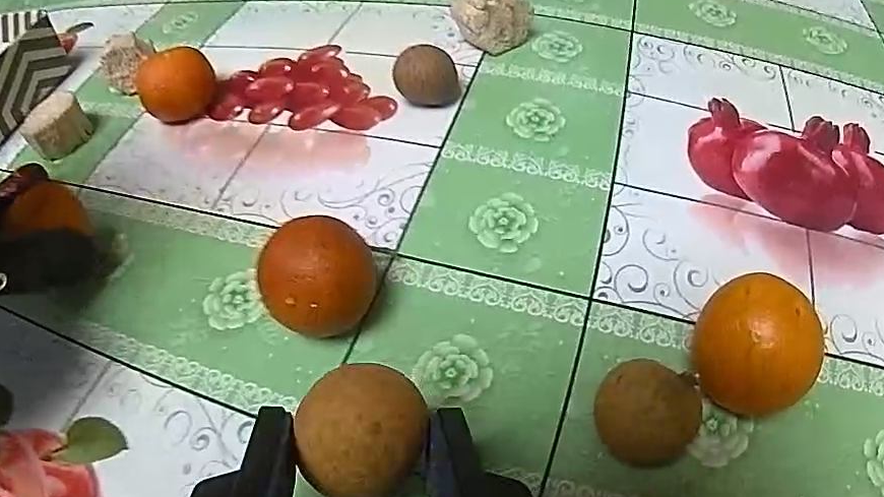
With the camera looking straight north, which compass direction, east or west, leads from the brown fruit at [365, 417] toward the tan round fruit at [646, 408]? East
Pushing the tan round fruit at [646, 408] away from the brown fruit at [365, 417]: left or right, camera view? Right
For a grab at the centre of this view, which way would the grab be too far relative to the bright orange at [759, 338], left or right? Left
Viewing this photo on a small screen that starts at the top and scrolls down, which of the bright orange at [759, 338] or the brown fruit at [365, 417] comes into view last? The brown fruit
